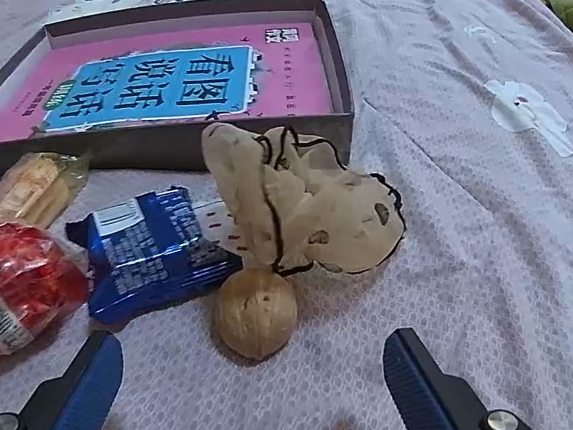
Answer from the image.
Should the operator aim the camera further left or right to frame the blue snack packet at (155,251) in the middle?
1: right
2: left
2
If you walked around to the far side and faced the camera, would the blue snack packet at (155,251) be on your right or left relative to the walnut at (257,314)?
1: left
2: right
2
